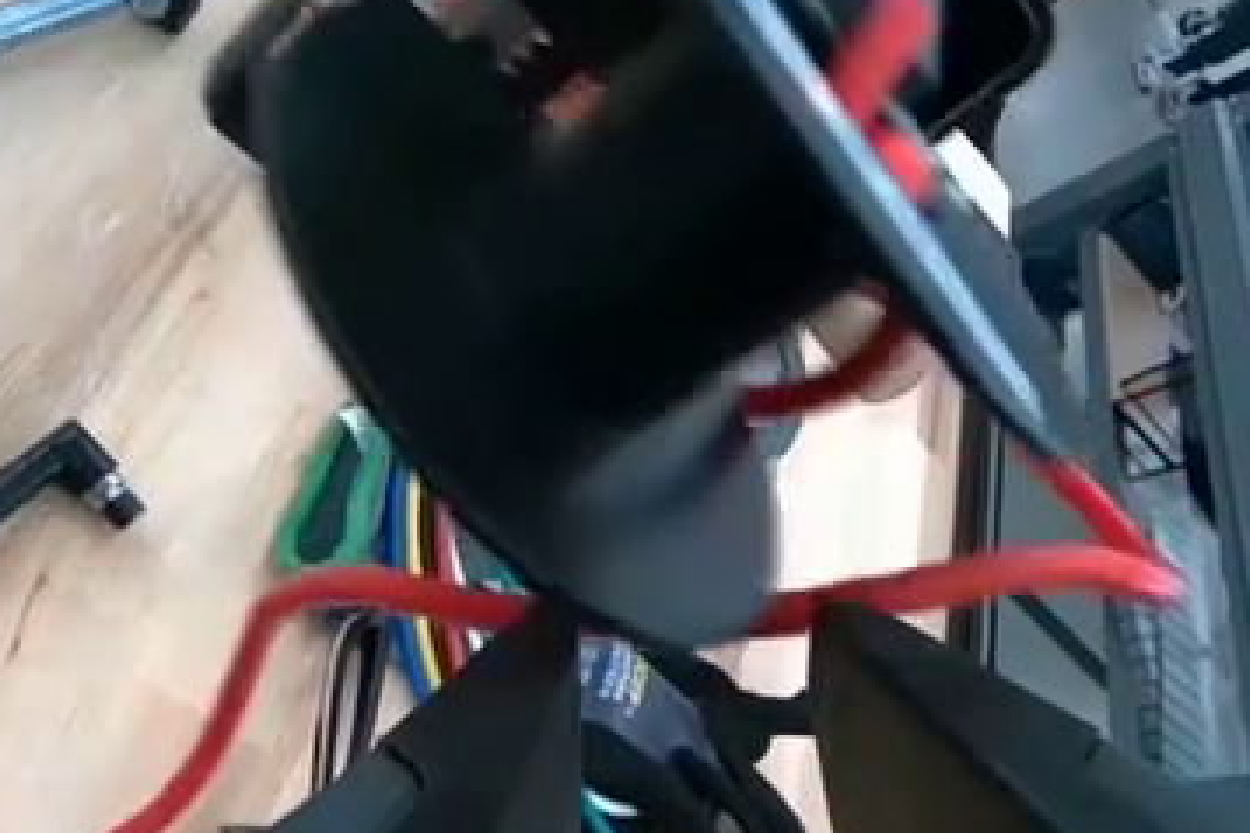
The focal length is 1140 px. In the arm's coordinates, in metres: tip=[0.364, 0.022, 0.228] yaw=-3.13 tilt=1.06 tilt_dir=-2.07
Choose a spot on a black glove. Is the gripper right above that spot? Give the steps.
Black glove: pixel (677, 729)
Spot straight below the gripper: (687, 654)
Offset right in the picture ~ 0.210 m
Offset up in the picture ~ 0.075 m, after correcting for the viewing angle (in raw pixels, the point is below the landing spot)
Picture right, in the arm's axes = (cos(yaw), sin(yaw)) = (cos(-3.13), sin(-3.13)) = (-1.000, -0.012)
Picture up, in the arm's axes = (-sin(yaw), cos(yaw)) = (0.012, -1.000)
Move = offset right * picture right + offset up * picture up = 0.210 * (-1.000, -0.012) + 0.075 * (0.012, -1.000) = (-0.209, -0.078) m
Goal = tip + move = (0.364, 0.022) + (-0.209, -0.078) = (0.155, -0.056) m
Length of the move = sqrt((-0.209)**2 + (-0.078)**2) = 0.223 m
Lined up (within 0.02 m)? 0.223 >= 0.02, so no
